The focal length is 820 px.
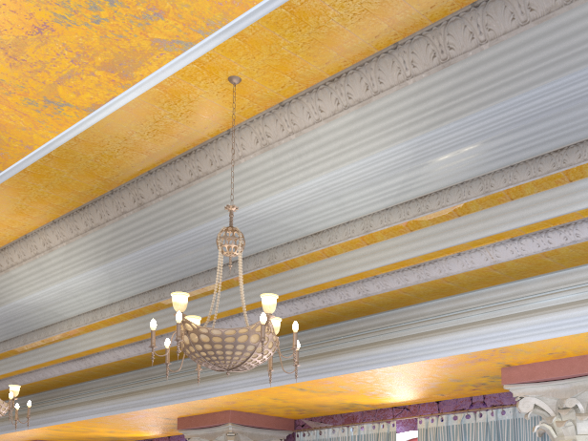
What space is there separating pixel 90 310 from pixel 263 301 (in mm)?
4622

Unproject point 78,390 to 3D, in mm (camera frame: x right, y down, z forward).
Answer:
(-2944, 2280, 11136)

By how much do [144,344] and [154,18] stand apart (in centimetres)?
689

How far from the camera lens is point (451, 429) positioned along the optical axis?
327 inches

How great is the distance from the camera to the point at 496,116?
5536mm

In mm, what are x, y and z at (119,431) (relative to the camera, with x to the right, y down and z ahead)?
(-2537, 2987, 11623)

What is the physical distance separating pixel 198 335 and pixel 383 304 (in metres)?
2.40

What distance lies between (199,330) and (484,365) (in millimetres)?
2811

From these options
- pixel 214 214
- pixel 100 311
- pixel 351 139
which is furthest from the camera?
pixel 100 311

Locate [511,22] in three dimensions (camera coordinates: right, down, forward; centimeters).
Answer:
(128, -112, 521)

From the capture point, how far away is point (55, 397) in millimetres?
11540

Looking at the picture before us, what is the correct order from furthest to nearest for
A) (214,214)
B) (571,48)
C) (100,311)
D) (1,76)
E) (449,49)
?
(100,311) > (214,214) > (449,49) > (571,48) > (1,76)

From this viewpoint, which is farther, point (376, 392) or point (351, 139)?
point (376, 392)

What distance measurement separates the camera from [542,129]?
5.50 m

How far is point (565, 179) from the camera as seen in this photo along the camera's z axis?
5493mm

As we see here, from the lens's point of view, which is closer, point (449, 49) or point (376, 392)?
point (449, 49)

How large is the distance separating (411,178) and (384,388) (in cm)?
264

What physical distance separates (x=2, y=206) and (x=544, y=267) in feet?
17.2

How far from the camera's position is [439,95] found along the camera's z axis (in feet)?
18.5

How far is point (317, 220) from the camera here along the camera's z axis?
6911mm

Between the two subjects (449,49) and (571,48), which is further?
(449,49)

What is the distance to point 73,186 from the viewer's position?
7.98 m

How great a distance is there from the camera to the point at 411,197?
6296 millimetres
